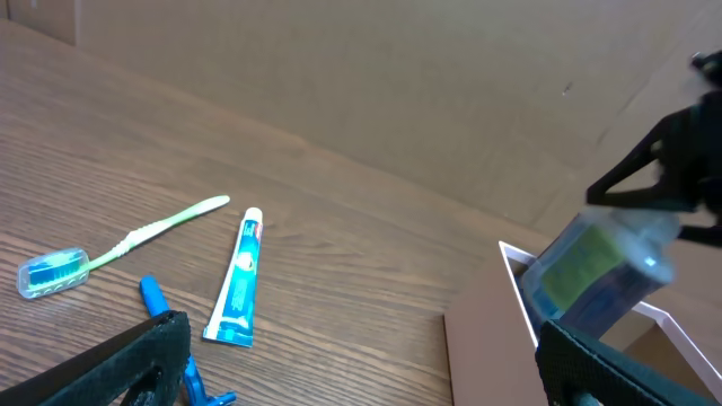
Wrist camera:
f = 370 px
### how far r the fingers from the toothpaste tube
19.6 cm

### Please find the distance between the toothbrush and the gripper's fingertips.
24.2 cm

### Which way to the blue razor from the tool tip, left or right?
left

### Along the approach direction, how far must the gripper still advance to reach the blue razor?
12.8 cm

